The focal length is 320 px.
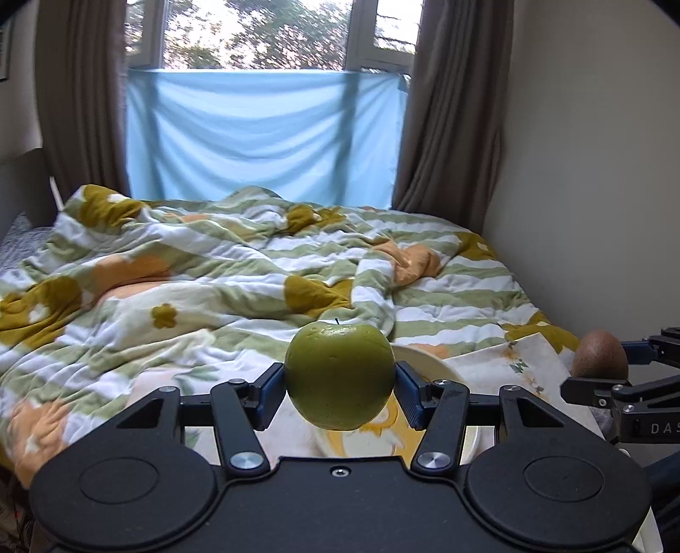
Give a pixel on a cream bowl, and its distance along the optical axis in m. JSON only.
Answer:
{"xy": [429, 362], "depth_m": 0.395}

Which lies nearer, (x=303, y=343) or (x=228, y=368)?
(x=303, y=343)

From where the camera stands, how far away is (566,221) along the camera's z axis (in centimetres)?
86.5

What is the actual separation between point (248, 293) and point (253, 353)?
0.174m

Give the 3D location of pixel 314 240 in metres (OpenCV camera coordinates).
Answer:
(-0.089, -0.190, 1.049)

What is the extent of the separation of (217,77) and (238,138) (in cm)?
31.9

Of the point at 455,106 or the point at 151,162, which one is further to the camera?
the point at 151,162

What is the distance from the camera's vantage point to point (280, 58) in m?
1.077

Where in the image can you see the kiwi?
(600, 354)

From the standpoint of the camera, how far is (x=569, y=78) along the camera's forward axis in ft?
2.239

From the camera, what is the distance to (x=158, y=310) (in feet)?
2.116

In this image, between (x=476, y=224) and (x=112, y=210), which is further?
(x=476, y=224)

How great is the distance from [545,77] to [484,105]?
35.4cm

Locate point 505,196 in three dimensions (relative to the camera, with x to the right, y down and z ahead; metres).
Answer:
(0.713, -0.435, 1.189)

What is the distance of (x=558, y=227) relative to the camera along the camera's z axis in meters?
0.904

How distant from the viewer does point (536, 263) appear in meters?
1.040

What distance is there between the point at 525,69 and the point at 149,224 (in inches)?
59.19

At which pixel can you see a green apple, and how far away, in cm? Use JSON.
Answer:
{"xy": [339, 377], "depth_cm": 12.4}

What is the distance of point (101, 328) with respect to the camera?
59.9 cm

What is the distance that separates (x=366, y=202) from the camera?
155.5cm
